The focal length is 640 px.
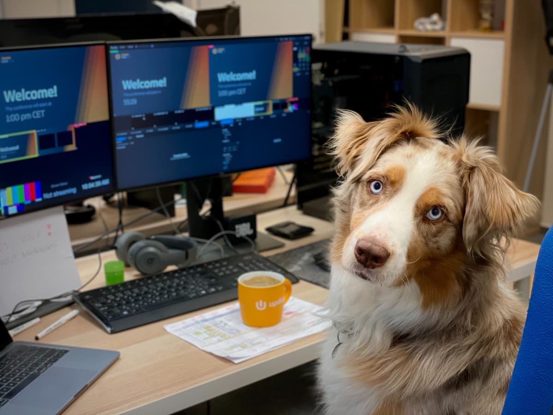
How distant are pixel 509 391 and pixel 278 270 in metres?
0.90

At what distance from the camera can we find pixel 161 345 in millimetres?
1386

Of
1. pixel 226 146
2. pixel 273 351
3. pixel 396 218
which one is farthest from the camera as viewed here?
pixel 226 146

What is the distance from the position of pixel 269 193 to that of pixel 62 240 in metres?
0.98

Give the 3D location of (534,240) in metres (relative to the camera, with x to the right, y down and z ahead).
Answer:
(1.59, 0.20, 3.92)

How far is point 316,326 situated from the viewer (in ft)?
4.81

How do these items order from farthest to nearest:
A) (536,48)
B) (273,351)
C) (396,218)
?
1. (536,48)
2. (273,351)
3. (396,218)

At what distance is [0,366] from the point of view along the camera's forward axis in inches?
50.4

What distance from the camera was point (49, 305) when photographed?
1.56 metres

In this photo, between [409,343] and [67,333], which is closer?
[409,343]

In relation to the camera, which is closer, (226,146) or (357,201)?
(357,201)

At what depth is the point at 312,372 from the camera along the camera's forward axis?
2180 millimetres

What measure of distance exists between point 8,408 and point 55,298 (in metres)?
0.46

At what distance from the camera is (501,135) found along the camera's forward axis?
376 centimetres

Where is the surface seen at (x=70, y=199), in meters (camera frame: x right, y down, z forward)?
(-0.53, -0.02, 1.65)

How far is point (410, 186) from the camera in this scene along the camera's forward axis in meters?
1.18

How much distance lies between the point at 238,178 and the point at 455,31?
7.19 ft

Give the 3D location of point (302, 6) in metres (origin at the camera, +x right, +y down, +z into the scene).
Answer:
(0.19, -1.45, 4.60)

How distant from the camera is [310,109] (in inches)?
80.1

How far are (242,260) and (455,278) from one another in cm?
71

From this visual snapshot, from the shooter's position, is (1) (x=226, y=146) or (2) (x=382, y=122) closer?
(2) (x=382, y=122)

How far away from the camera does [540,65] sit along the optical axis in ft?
12.6

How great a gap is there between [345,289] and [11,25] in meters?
1.44
